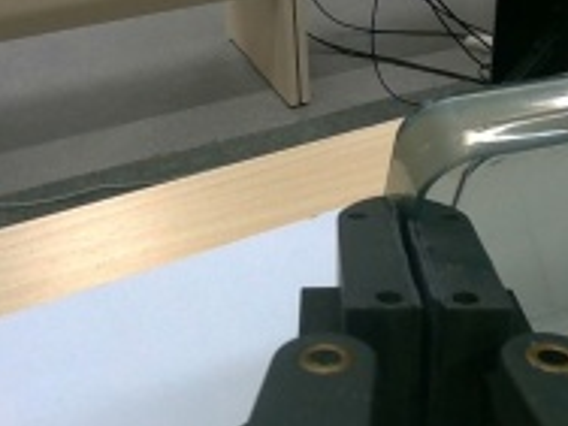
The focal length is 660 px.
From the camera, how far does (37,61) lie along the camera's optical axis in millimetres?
2178

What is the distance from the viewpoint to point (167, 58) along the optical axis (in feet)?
7.03

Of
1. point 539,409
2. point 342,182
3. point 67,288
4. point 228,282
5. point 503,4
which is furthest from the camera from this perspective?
point 503,4

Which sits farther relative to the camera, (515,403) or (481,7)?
(481,7)

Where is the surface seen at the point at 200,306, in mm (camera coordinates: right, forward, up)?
(-36, 296, -41)

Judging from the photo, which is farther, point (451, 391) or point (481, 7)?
point (481, 7)

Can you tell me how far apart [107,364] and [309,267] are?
0.10 m

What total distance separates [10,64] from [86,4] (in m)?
0.81

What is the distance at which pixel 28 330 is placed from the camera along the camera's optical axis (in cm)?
29.3

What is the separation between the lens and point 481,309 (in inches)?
3.02

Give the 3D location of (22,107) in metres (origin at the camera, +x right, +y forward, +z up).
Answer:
(-0.736, 1.934, 0.301)

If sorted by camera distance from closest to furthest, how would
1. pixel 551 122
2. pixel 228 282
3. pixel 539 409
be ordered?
pixel 539 409
pixel 551 122
pixel 228 282

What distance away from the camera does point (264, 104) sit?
185.9 cm

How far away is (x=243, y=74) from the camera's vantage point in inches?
79.46

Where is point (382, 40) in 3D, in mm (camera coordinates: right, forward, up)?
(327, 2137, 567)

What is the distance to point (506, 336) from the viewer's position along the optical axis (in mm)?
77

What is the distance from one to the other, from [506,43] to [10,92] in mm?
1434

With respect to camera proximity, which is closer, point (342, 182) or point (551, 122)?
point (551, 122)

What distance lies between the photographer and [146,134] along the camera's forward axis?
176.8 centimetres

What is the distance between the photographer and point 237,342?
277mm

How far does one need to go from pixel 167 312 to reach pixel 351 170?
0.16m

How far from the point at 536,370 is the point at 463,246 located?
0.03m

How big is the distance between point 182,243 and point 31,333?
97 millimetres
